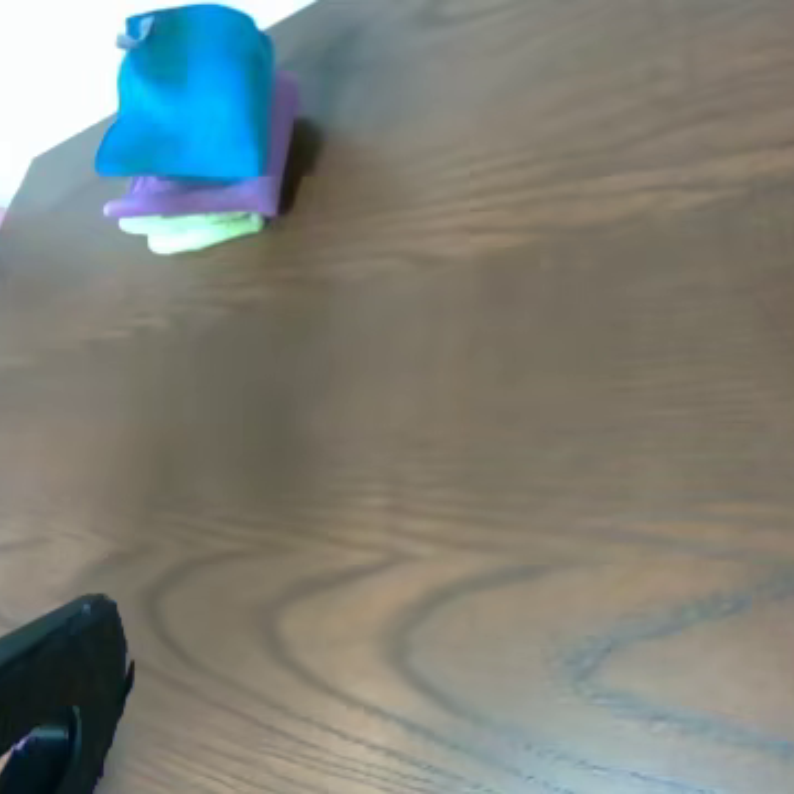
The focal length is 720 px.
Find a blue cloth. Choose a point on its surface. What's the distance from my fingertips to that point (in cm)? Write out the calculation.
Where the fingertips would meet: at (462, 656), depth ≈ 9.5 cm
Blue cloth: at (188, 133), depth ≈ 51.2 cm
Forward = object depth - fingertip depth = 51.2 - 9.5 = 41.7 cm
Right of the fingertips ≈ -19.8 cm
Down from the fingertips ≈ -22.2 cm
Straight-line distance = sqrt(forward^2 + right^2 + down^2) = sqrt(41.7^2 + (-19.8)^2 + (-22.2)^2) = 51.2 cm
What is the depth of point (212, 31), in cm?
49.5
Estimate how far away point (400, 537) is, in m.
0.372
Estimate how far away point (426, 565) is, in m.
0.356
